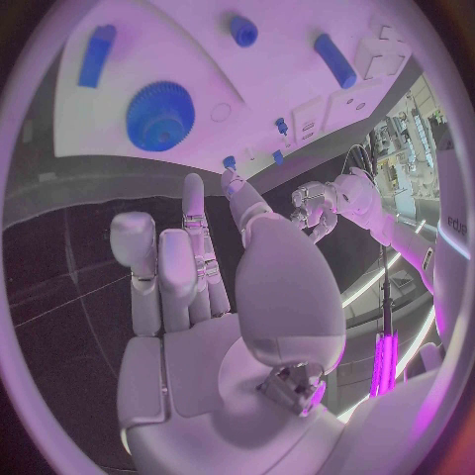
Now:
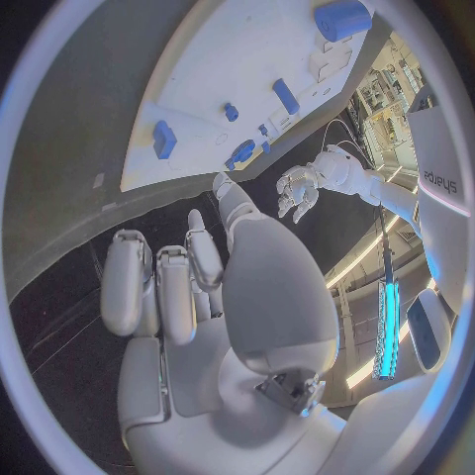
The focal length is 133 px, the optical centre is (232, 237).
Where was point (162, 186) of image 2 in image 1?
[127, 167]
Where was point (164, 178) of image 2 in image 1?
[124, 152]
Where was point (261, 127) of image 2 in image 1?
[280, 121]
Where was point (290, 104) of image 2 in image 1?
[345, 69]
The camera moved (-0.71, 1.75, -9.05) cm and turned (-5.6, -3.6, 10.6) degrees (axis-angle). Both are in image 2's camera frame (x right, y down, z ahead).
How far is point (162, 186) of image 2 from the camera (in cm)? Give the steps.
Match in image 1: (127, 167)
Lens distortion: too large to triangulate
Depth ≈ 22.0 cm
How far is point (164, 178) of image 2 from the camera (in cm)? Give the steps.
Match in image 1: (124, 152)
Lens distortion: too large to triangulate
Depth ≈ 19.2 cm
